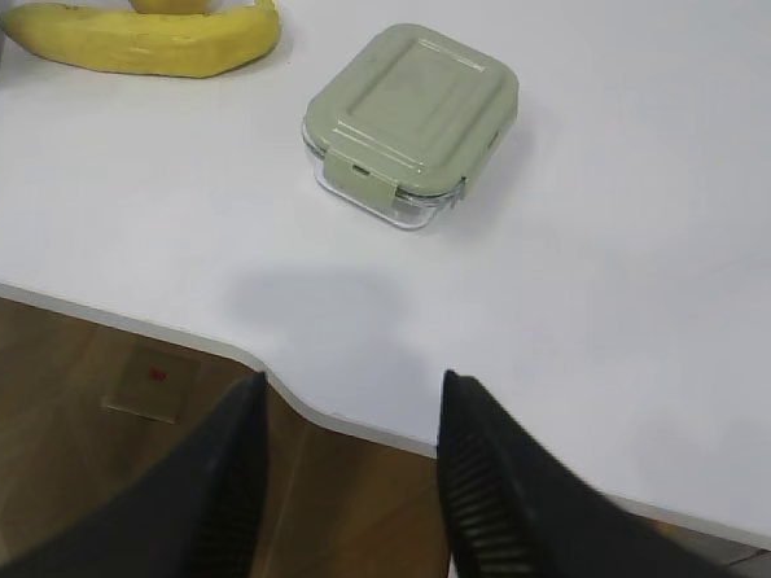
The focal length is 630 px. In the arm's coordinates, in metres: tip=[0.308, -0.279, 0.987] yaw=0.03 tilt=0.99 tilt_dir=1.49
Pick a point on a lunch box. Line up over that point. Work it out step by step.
Lunch box: pixel (411, 119)
Where the gripper would land: (267, 577)
Error right in the picture: about 0.066 m
Error up in the picture: about 0.245 m
Picture right, in the arm's axes = (cos(yaw), sin(yaw)) = (cos(0.03), sin(0.03)) = (1.000, 0.030)
Picture up, in the arm's axes = (-sin(yaw), cos(yaw)) = (-0.030, 1.000)
Move = error right * picture right + error up * picture up = 0.066 * (1.000, 0.030) + 0.245 * (-0.030, 1.000) = (0.059, 0.247) m
Target = tip + move = (0.308, -0.279) + (0.059, 0.247) = (0.367, -0.032) m
Distance to move = sqrt(0.059^2 + 0.247^2) = 0.254 m
Lined up before the move (within 0.02 m)? 0.254 >= 0.02, so no
